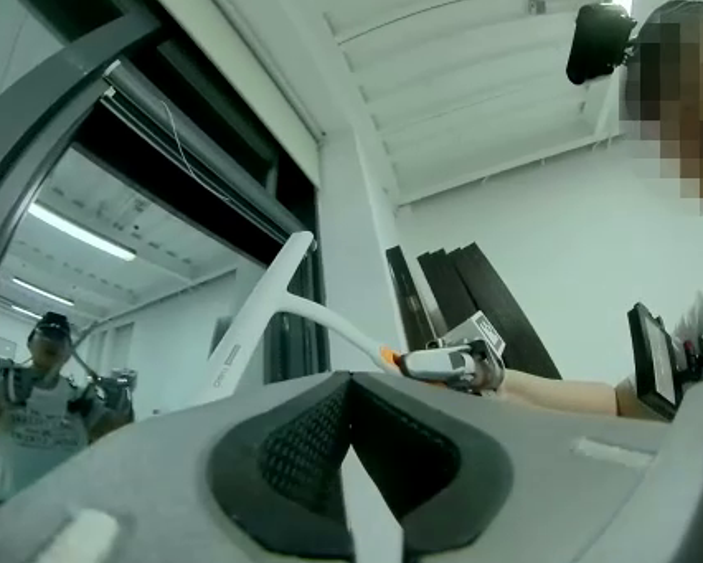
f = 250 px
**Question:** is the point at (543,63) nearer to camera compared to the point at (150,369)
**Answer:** Yes

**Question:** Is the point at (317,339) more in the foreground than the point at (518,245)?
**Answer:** Yes

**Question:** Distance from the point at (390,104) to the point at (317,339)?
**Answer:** ~5.3 feet

